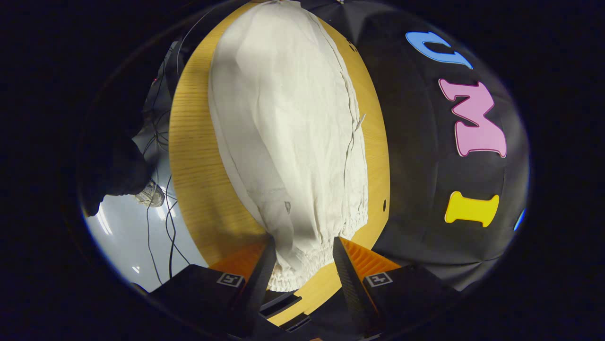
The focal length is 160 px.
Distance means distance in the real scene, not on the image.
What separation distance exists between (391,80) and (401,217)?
800mm

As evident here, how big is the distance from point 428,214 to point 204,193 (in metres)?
0.815

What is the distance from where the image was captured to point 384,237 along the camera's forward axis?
0.708m

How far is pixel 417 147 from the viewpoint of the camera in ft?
1.718

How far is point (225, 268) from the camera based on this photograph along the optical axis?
6.9cm

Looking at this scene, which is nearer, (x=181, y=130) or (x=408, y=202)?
(x=181, y=130)

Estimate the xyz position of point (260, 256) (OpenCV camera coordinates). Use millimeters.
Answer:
(-33, 71, 97)

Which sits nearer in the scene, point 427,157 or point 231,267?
point 231,267

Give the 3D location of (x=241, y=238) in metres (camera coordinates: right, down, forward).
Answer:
(-0.057, 0.067, 0.120)

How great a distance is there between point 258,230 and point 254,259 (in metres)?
0.046

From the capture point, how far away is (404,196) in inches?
24.22

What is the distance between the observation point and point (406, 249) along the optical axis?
1.953ft

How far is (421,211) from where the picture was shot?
21.50 inches

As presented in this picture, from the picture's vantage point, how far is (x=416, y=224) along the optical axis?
569 mm

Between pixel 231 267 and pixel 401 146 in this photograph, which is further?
pixel 401 146

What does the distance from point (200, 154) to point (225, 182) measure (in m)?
0.034

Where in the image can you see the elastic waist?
(302, 272)

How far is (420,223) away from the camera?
547mm
